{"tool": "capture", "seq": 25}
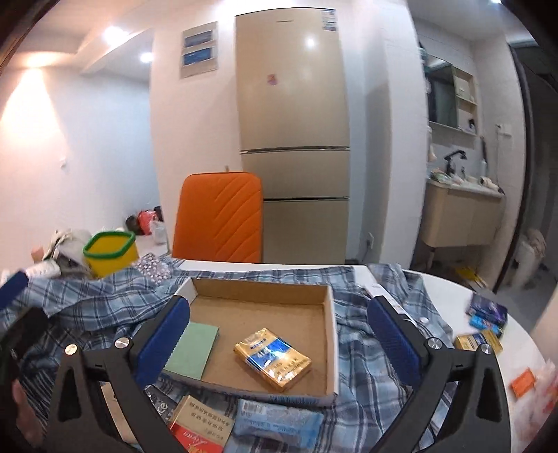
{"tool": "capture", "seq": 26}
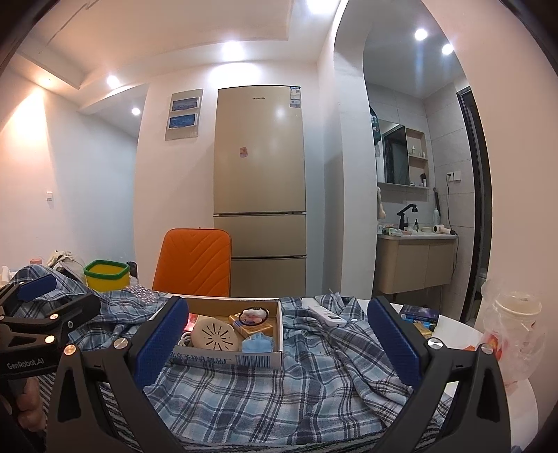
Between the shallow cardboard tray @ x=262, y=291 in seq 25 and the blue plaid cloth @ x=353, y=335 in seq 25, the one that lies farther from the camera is the shallow cardboard tray.
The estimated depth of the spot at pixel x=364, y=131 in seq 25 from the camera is 1362 mm.
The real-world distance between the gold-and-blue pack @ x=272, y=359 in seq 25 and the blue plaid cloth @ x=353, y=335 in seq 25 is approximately 117 mm.
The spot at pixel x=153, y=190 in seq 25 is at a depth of 2985 mm.
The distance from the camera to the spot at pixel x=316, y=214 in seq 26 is 1727 mm.
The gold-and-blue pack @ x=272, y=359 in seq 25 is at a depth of 222 mm.
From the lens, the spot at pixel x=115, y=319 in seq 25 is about 243 mm away.
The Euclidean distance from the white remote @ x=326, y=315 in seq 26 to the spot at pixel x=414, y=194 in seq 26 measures 1885 mm.
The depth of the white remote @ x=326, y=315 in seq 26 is 390 mm.
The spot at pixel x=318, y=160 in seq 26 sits 1702 mm from the camera.
